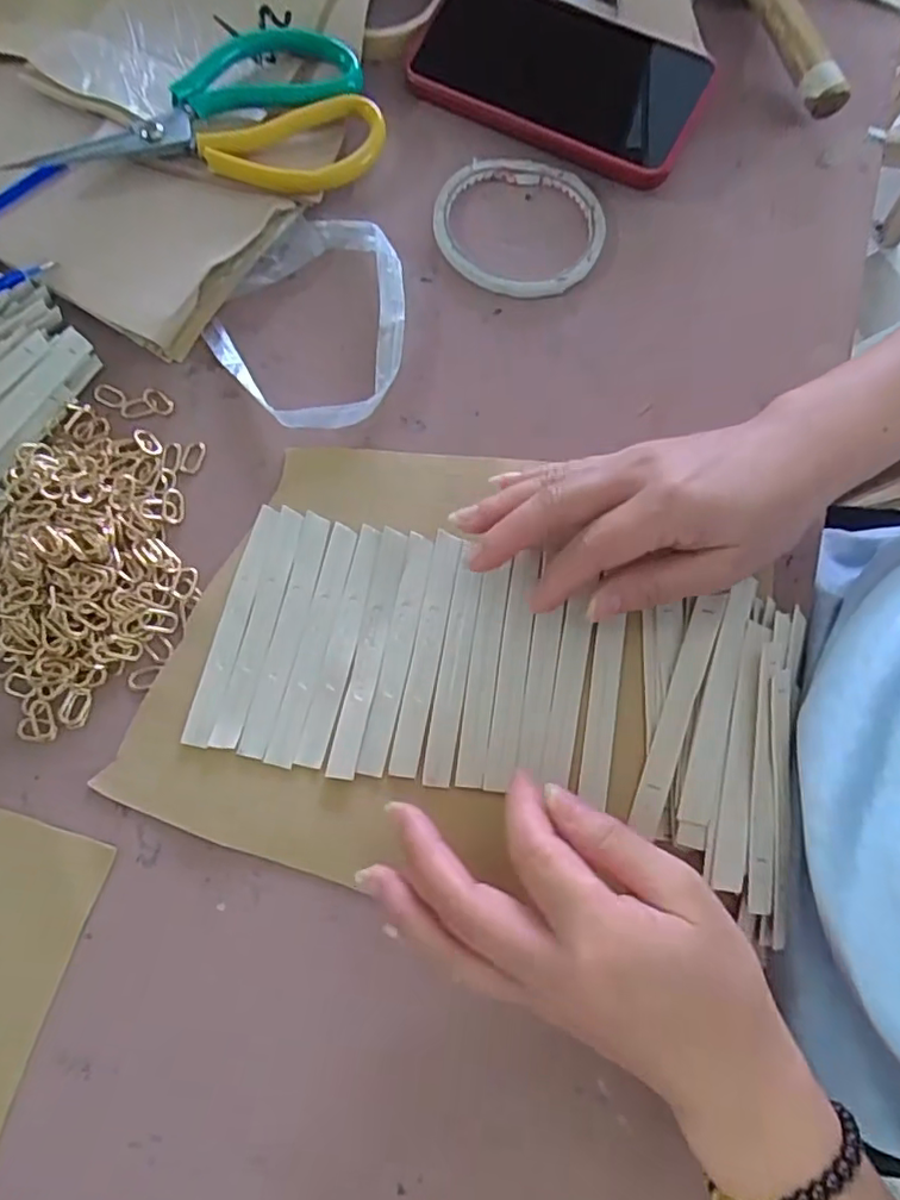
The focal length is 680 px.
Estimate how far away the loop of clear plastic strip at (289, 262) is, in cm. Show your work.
Endpoints: (304, 216), (304, 429)
True size ≈ 11.1 cm
Apparent size = 429 − 216 = 213 px
Depth = focal length × true size ÷ apparent size = 680 × 11.1 ÷ 213 = 35.4 cm
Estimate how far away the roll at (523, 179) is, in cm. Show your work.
Endpoints: (432, 229), (607, 229)
True size ≈ 9.8 cm
Apparent size = 607 − 432 = 175 px
Depth = focal length × true size ÷ apparent size = 680 × 9.8 ÷ 175 = 38.1 cm
